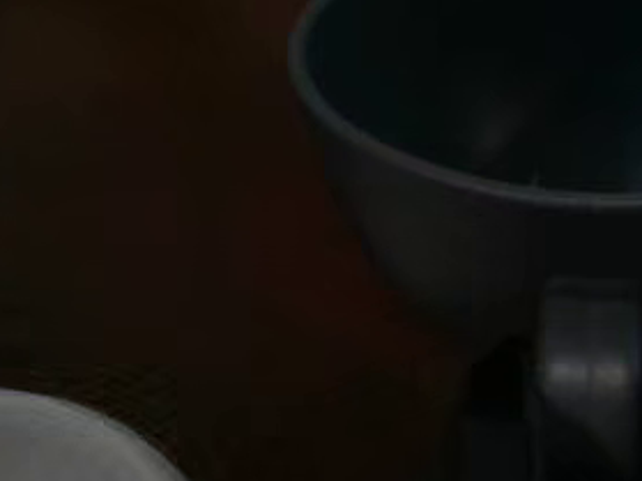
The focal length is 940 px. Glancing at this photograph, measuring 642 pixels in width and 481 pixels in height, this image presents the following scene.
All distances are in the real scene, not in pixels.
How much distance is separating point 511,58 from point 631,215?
8.1 cm

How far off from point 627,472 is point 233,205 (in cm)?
28.4

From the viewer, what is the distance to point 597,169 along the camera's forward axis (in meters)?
0.171

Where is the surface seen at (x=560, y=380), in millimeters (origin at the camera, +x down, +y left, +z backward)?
(14, -24, -90)

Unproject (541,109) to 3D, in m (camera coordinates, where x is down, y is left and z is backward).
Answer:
(-0.025, -0.041, -0.170)

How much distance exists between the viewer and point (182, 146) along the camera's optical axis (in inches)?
16.00

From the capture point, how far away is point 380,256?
0.130 m

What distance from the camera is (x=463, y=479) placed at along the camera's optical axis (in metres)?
0.077

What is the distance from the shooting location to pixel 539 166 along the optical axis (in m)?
0.174

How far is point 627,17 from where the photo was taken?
159 mm

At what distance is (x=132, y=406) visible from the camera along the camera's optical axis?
0.289m

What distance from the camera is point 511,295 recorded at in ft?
0.354

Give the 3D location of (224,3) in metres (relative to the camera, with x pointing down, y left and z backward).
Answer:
(-0.128, 0.050, -0.515)

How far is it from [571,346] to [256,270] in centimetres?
24.3

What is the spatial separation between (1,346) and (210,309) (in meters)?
0.069

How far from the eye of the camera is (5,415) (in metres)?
0.226

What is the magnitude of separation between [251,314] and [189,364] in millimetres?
27

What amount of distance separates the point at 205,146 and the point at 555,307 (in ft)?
1.043
